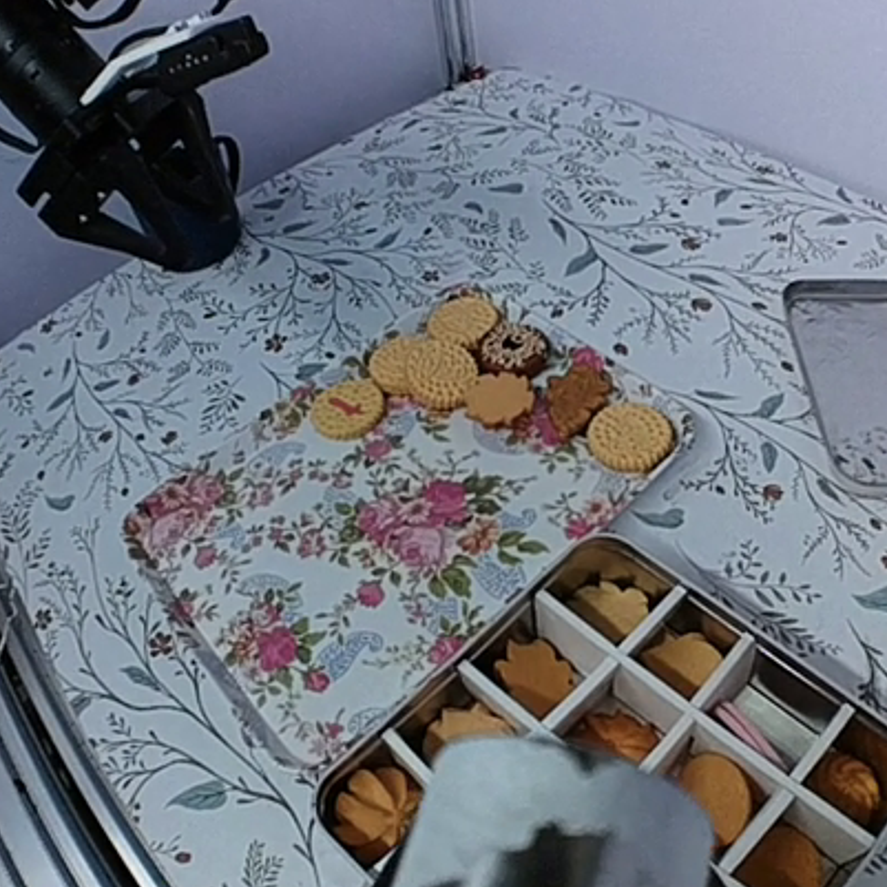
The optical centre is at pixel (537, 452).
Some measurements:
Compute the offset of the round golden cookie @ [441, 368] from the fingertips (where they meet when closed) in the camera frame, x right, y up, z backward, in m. [-0.060, 0.103, -0.367]
